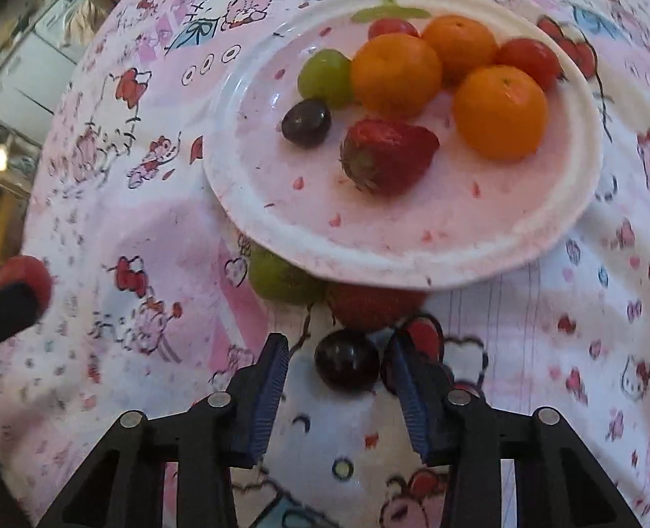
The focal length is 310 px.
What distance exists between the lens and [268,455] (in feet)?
0.352

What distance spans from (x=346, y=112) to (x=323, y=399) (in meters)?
0.139

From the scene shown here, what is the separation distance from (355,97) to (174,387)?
17.3 cm

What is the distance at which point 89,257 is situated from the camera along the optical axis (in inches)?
6.42

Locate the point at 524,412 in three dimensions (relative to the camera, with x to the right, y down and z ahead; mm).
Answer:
(74, 56, 88)

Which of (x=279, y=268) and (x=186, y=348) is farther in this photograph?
(x=186, y=348)

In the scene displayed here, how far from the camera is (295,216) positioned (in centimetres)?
12.7

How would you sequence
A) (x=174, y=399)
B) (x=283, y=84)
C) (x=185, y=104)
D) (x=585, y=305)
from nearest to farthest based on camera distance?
(x=585, y=305)
(x=174, y=399)
(x=283, y=84)
(x=185, y=104)

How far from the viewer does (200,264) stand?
0.471ft

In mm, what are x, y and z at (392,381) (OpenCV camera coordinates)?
(26, 46, 113)

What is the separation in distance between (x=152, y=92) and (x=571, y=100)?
0.278m

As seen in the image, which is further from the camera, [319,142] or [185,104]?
[185,104]

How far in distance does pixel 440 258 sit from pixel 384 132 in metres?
0.052

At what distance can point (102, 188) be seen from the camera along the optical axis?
0.180 metres

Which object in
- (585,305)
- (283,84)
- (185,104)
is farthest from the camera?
(185,104)

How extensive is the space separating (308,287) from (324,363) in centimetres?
2.9

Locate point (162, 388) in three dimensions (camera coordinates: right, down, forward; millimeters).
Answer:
(-84, 64, 134)

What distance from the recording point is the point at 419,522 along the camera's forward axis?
82mm

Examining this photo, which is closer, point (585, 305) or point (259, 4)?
point (585, 305)

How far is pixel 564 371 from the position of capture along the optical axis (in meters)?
0.087

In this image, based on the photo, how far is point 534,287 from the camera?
0.328ft

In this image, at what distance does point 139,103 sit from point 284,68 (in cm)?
12.8

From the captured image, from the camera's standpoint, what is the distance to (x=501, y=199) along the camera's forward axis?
0.113m
